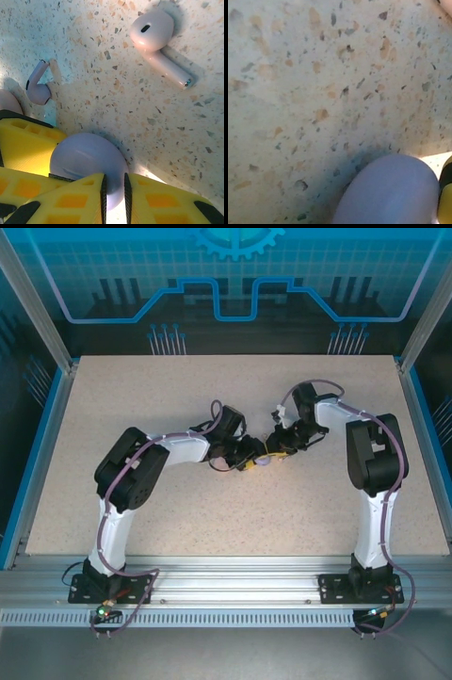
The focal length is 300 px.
### Distance, the lavender case near (380, 221) to the spot at (305, 207)?
(1) 24mm
(2) 38mm
(3) 60mm
1

### Distance, the spot at (309, 195) to the spot at (282, 94)?
(1) 249mm
(2) 123mm
(3) 30mm
(4) 61mm
3

### Distance, the spot at (412, 162) to the spot at (356, 74)?
(1) 58mm
(2) 29mm
2

### Distance, the spot at (450, 81) to the spot at (351, 11)?
(1) 32mm
(2) 55mm
2

### Which is at a greater distance from the camera, the lavender case near (380, 221) or the spot at (450, 81)?
(1) the lavender case near (380, 221)
(2) the spot at (450, 81)
2

### Estimate depth: the spot at (309, 195).
(1) 157mm
(2) 83mm
2

